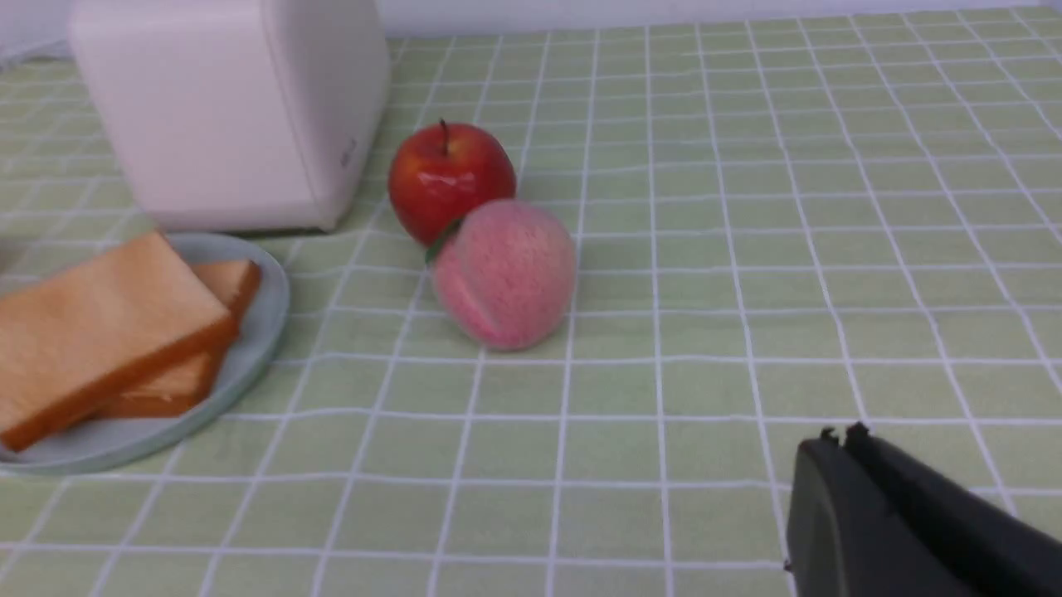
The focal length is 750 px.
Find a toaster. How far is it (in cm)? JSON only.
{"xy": [237, 85], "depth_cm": 42.3}
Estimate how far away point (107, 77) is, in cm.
42.0
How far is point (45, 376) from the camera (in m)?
0.38
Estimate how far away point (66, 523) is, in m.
0.35
